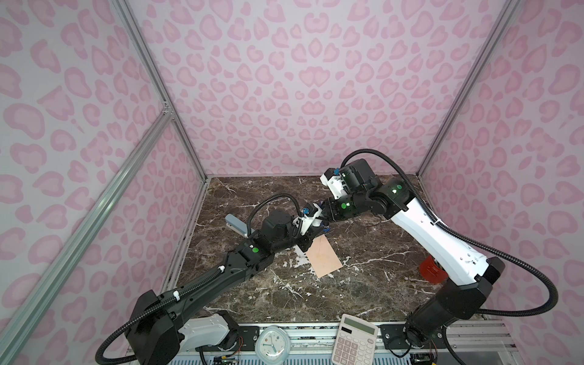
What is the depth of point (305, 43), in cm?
80.8
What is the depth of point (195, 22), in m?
0.755
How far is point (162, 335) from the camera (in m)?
0.383
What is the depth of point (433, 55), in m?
0.832
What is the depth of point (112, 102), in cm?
69.6
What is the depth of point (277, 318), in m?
0.793
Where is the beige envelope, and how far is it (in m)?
(324, 260), 0.931 m
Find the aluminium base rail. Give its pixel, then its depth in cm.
(499, 344), 73.9 cm
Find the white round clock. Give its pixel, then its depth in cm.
(272, 343), 71.5 cm
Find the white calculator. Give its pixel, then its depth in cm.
(356, 341), 72.4 cm
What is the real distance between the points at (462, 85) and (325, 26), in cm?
58.9
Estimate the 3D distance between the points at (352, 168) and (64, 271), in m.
0.698
